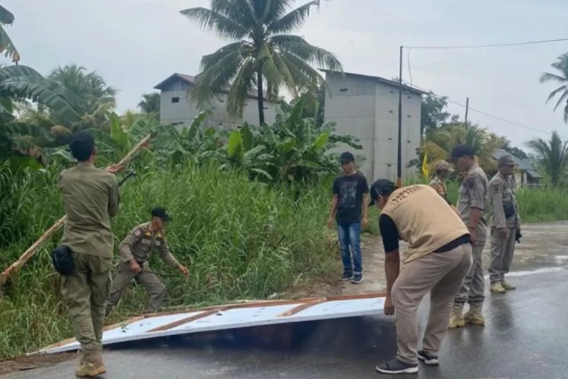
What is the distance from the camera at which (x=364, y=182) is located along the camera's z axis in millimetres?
9352

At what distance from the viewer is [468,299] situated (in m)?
6.98

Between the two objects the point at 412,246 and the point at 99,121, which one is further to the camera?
the point at 99,121

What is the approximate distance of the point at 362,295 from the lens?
7438 millimetres

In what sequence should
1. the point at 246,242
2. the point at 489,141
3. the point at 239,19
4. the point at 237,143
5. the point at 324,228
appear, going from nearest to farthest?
the point at 246,242 < the point at 324,228 < the point at 237,143 < the point at 239,19 < the point at 489,141

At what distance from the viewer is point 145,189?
384 inches

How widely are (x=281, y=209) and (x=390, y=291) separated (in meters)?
5.41

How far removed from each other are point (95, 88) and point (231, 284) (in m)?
36.1

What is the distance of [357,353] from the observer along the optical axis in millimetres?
5906

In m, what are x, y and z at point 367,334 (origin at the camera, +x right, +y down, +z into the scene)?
(0.82, 1.43, 6.54)

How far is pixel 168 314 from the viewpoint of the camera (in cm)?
698

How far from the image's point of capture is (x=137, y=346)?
6133mm

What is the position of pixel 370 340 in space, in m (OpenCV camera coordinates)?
(0.83, 1.44, 6.35)

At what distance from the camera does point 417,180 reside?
22656 millimetres

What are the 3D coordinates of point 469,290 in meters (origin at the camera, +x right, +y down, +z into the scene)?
(1.95, 1.06, 6.95)

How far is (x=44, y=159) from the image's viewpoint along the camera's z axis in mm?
10258

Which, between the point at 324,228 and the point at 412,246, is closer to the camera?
the point at 412,246

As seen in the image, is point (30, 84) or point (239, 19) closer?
point (30, 84)

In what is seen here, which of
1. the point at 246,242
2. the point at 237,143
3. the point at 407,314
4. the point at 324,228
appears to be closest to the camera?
the point at 407,314

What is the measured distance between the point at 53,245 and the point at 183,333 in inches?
121

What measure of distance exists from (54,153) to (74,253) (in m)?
7.16

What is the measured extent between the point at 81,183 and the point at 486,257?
365 inches

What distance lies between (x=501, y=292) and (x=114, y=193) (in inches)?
220
